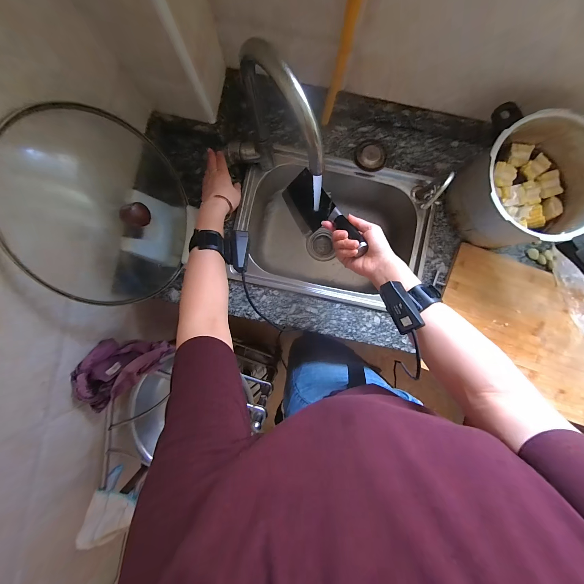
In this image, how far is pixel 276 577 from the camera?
136 millimetres

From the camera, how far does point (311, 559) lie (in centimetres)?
14.4

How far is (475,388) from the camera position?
11.36 inches

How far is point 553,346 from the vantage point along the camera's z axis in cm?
60.0

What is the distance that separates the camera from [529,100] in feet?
1.747

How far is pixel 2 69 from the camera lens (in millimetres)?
296

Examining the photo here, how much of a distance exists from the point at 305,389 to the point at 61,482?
0.549 metres

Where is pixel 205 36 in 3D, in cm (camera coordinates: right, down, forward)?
(-15.8, -46.8, 44.9)

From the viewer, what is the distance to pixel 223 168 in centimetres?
50.3

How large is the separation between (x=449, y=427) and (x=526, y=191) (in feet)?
1.888

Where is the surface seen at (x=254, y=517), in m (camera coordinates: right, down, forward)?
(-0.025, 0.149, 0.162)

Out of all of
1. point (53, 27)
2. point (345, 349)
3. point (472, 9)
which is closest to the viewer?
point (53, 27)

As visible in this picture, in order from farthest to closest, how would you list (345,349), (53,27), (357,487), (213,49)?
1. (345,349)
2. (213,49)
3. (53,27)
4. (357,487)

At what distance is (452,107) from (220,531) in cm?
78.0

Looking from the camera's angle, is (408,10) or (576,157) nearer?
(408,10)

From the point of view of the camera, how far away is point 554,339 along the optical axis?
0.595 metres

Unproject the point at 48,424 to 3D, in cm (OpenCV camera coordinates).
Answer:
(-46.6, 25.3, 46.8)

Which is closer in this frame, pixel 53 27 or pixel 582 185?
pixel 53 27

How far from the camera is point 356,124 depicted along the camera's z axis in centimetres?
62.5

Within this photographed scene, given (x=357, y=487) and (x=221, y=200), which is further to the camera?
(x=221, y=200)

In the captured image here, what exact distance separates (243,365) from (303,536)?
1056 mm

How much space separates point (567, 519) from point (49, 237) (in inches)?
26.84

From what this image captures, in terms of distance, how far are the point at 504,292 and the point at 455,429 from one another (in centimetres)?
50.8
